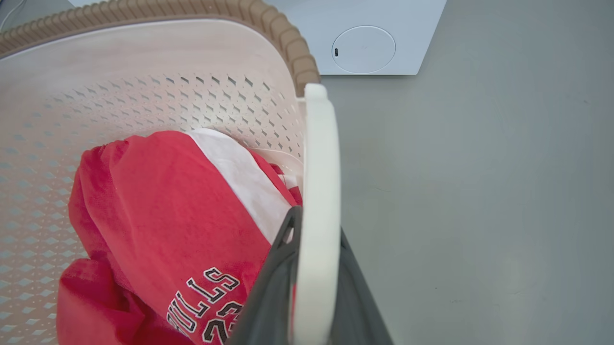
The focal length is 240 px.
### How much distance separates the camera from point (x=188, y=82)?
166 millimeters

### Depth comparison between point (x=364, y=116) and point (x=112, y=320): which is farther?
point (x=364, y=116)

### Please compare point (x=453, y=127) and point (x=119, y=296) and say which is nearer to the camera.
point (x=119, y=296)

### Is the camera more than 100 millimeters away from point (x=441, y=111)?
yes

### what is distance of point (x=368, y=255) to the camera
211 millimeters

### Quick check: how far is point (x=364, y=116) from point (x=368, y=255)?
133 millimeters

